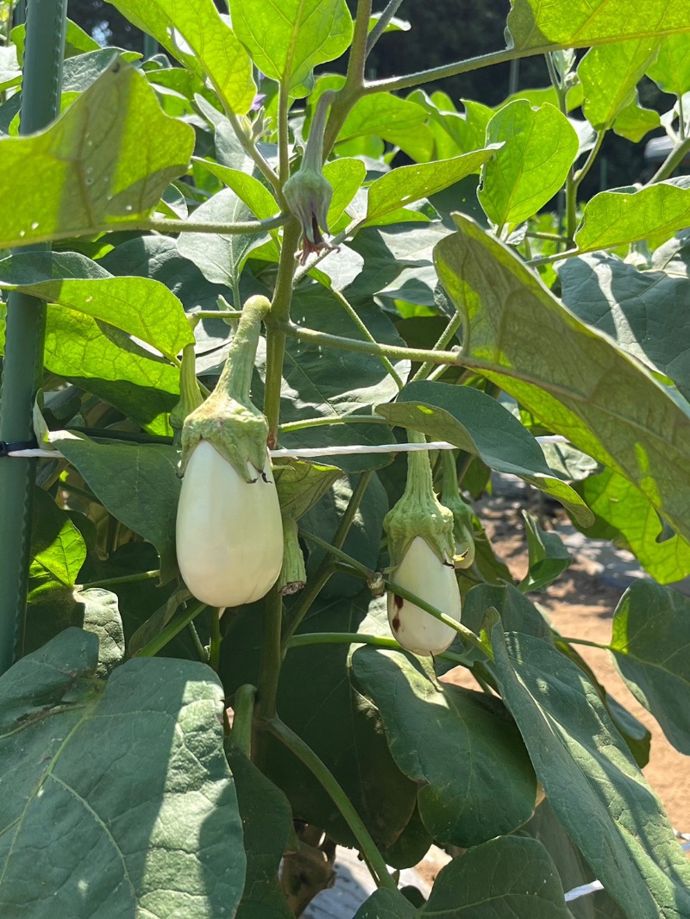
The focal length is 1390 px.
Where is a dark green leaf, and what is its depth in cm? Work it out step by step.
Pixel: (479, 434)
Endpoints: (402, 390), (590, 513)
Apparent size = √((590 − 402)² + (513 − 390)²) = 225 px
Real size ≈ 15.9 cm
Depth = focal length × real size / apparent size = 1390 × 15.9 / 225 = 98.2 cm
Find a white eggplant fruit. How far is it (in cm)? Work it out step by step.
Pixel: (228, 530)
Endpoints: (210, 444), (236, 606)
Apparent size = √((236 − 210)² + (606 − 444)²) = 164 px
Real size ≈ 11.1 cm
Depth = focal length × real size / apparent size = 1390 × 11.1 / 164 = 94.1 cm
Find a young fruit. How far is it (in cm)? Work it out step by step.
Pixel: (421, 560)
Endpoints: (415, 432), (426, 653)
Apparent size = √((426 − 415)² + (653 − 432)²) = 221 px
Real size ≈ 18.5 cm
Depth = focal length × real size / apparent size = 1390 × 18.5 / 221 = 116.4 cm
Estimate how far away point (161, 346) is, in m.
1.024
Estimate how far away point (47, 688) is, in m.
0.976
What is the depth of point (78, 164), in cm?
83.2
